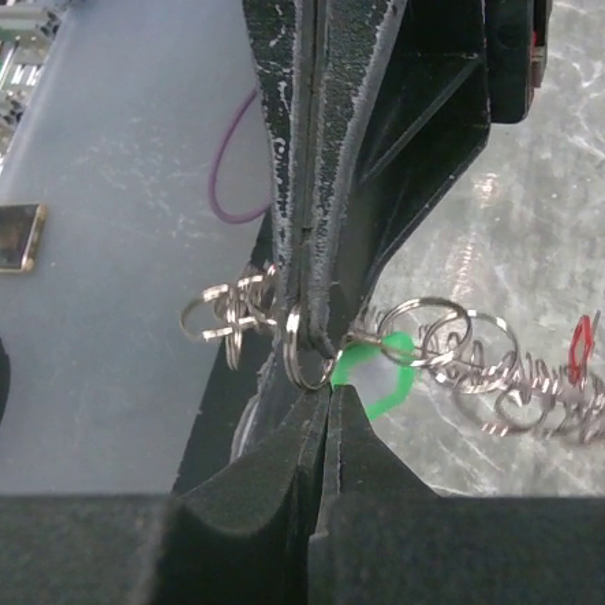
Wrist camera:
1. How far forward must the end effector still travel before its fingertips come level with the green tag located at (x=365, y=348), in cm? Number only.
1.6
